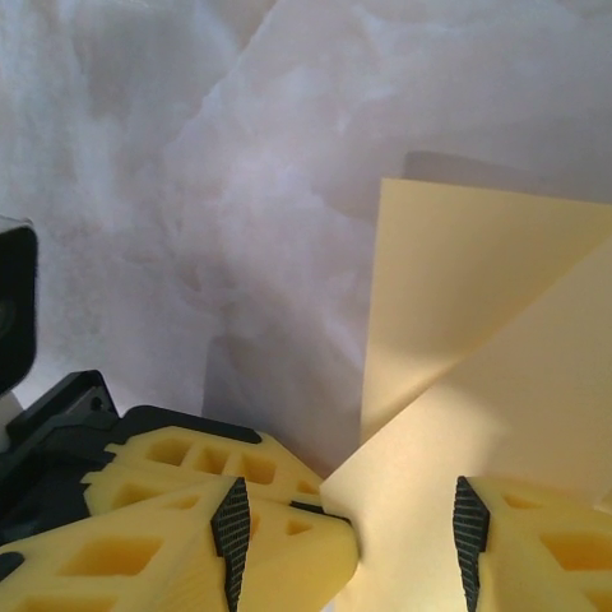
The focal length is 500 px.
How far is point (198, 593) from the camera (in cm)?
6.9
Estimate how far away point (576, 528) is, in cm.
7.0
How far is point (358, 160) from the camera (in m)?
0.116
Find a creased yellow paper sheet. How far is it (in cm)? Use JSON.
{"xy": [467, 255], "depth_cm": 10.3}
